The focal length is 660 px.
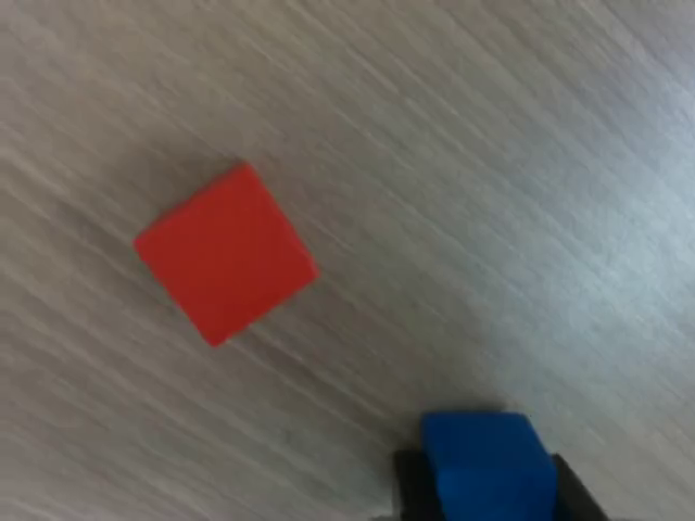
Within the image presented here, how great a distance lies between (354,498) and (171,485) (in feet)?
0.147

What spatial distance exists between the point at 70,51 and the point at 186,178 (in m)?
0.033

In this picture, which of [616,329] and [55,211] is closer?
[55,211]

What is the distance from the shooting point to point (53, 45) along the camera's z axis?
0.435ft

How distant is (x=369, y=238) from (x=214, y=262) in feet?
0.140

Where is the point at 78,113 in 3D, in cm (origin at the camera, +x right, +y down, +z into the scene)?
(-5.4, -3.0, 13.6)

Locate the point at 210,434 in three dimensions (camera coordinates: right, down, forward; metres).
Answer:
(-0.032, 0.041, 0.157)

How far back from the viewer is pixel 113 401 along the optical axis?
15.2cm

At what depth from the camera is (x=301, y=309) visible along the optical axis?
0.153 m

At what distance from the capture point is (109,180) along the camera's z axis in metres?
0.140

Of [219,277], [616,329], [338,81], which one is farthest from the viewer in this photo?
[616,329]

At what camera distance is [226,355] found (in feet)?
0.503

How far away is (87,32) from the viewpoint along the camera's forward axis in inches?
5.23

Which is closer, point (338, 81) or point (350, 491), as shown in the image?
point (338, 81)

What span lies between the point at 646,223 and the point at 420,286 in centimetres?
5.7

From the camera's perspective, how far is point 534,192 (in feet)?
0.508

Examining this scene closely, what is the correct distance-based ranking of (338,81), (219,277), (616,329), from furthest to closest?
(616,329)
(338,81)
(219,277)

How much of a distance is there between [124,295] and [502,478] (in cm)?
9.0

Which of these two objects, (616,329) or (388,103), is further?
(616,329)

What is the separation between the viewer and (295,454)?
0.531ft

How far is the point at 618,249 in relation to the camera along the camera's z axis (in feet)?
0.529

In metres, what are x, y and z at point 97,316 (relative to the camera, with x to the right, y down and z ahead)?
(-0.055, 0.012, 0.147)
